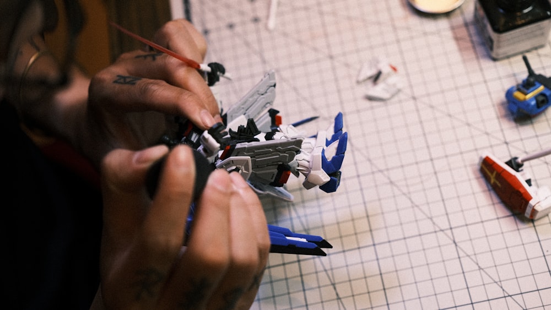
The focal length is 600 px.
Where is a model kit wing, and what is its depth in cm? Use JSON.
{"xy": [265, 158], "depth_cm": 33.6}
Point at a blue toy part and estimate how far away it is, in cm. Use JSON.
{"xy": [334, 164], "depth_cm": 34.1}
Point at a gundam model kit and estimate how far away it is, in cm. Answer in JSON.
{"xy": [258, 150], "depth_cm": 32.9}
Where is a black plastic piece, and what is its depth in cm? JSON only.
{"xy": [199, 174], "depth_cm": 27.3}
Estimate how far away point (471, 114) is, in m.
0.42
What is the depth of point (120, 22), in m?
0.49
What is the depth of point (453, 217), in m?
0.39
